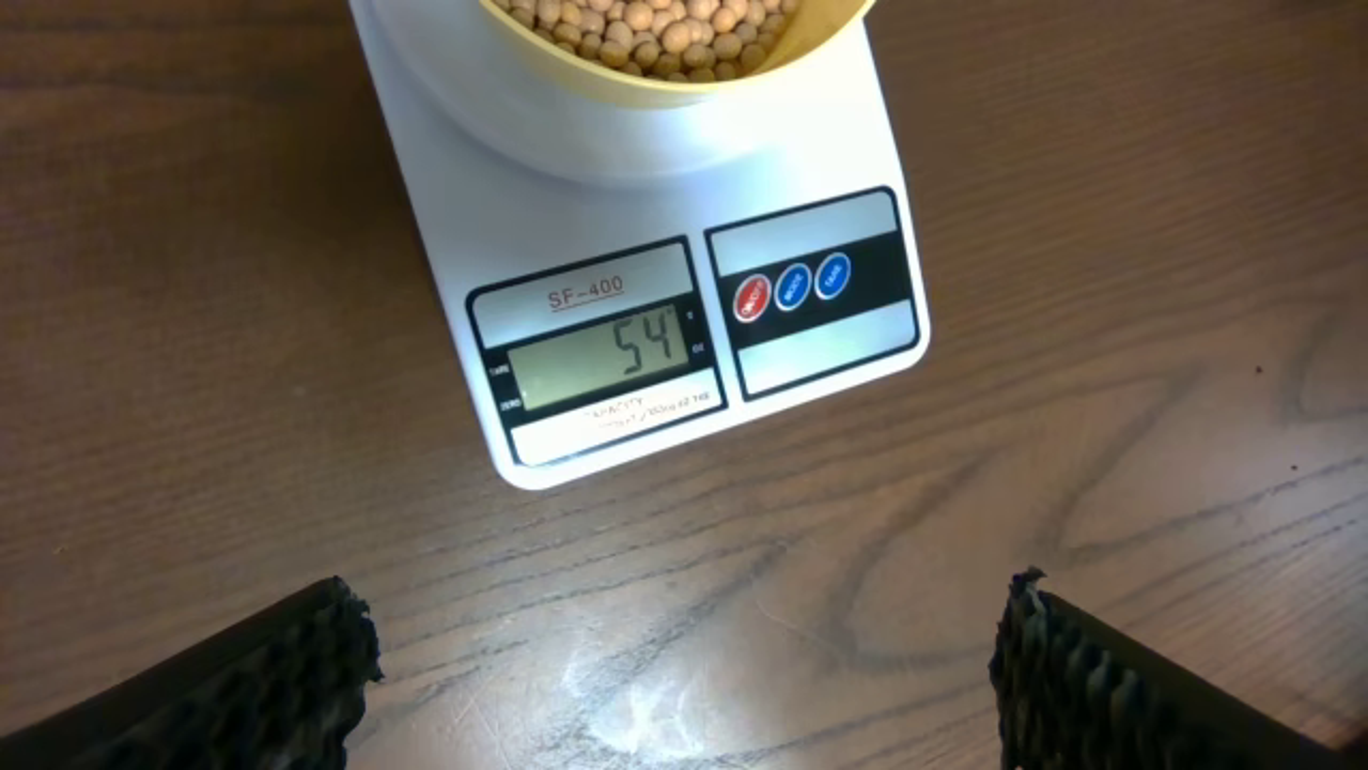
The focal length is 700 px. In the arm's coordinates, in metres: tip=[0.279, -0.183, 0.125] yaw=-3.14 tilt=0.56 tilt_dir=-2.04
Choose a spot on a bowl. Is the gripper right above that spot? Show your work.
Bowl: at (663, 39)
Where the gripper would land: (573, 503)
Offset right in the picture ≈ 0.014 m
Offset up in the picture ≈ 0.125 m
Picture right, in the arm's axes = (cos(yaw), sin(yaw)) = (cos(-3.14), sin(-3.14)) = (-1.000, -0.002)
Picture up, in the arm's axes = (-sin(yaw), cos(yaw)) = (0.002, -1.000)
Move = offset right × picture right + offset up × picture up = 0.014 × (-1.000, -0.002) + 0.125 × (0.002, -1.000) = (-0.014, -0.125) m
New position = tip + move = (0.279, -0.183) + (-0.014, -0.125) = (0.265, -0.308) m
Length of the move = √((-0.014)² + (-0.125)²) = 0.126 m
Lined up (within 0.02 m)? 0.126 ≥ 0.02, so no
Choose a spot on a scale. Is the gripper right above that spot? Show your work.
Scale: at (644, 214)
Where the gripper would land: (573, 503)
Offset right in the picture ≈ 0.016 m
Offset up in the picture ≈ 0.088 m
Picture right, in the arm's axes = (cos(yaw), sin(yaw)) = (cos(-3.14), sin(-3.14)) = (-1.000, -0.002)
Picture up, in the arm's axes = (-sin(yaw), cos(yaw)) = (0.002, -1.000)
Move = offset right × picture right + offset up × picture up = 0.016 × (-1.000, -0.002) + 0.088 × (0.002, -1.000) = (-0.016, -0.088) m
New position = tip + move = (0.279, -0.183) + (-0.016, -0.088) = (0.263, -0.271) m
Length of the move = √((-0.016)² + (-0.088)²) = 0.089 m
Lined up (within 0.02 m)? 0.089 ≥ 0.02, so no
